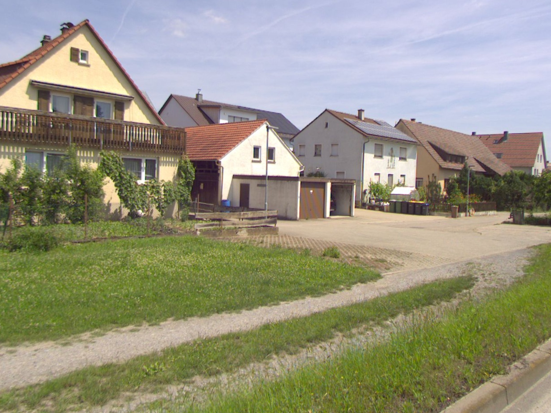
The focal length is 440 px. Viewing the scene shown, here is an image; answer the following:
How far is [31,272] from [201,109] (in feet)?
129

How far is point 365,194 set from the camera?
42.3 metres

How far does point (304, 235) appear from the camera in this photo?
17450 millimetres

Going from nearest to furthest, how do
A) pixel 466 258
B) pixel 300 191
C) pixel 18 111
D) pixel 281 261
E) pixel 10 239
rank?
pixel 281 261 → pixel 10 239 → pixel 466 258 → pixel 18 111 → pixel 300 191

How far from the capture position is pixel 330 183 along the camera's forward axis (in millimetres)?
28378

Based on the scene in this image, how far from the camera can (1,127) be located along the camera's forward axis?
16526 mm

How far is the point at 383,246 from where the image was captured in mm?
14759

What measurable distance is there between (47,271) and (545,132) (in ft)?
291

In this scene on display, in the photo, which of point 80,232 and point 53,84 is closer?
point 80,232

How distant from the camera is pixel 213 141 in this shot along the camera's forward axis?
32.7m

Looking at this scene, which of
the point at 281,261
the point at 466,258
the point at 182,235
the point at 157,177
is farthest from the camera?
the point at 157,177

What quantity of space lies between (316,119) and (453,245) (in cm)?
3106

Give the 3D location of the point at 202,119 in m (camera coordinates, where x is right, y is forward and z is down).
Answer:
(-7.34, 43.87, -8.44)

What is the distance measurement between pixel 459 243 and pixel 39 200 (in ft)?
51.5

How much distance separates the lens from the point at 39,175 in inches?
630

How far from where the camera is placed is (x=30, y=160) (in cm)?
1803

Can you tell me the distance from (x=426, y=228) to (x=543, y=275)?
14815 millimetres

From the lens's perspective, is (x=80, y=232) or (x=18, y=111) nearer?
(x=80, y=232)

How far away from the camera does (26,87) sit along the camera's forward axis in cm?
1909

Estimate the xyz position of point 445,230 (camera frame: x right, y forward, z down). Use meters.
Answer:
(8.54, 22.92, 1.15)

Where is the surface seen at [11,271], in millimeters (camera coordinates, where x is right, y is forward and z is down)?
(-5068, 8306, 1204)

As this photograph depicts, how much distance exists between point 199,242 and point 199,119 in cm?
3268

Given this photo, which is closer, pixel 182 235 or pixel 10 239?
pixel 10 239
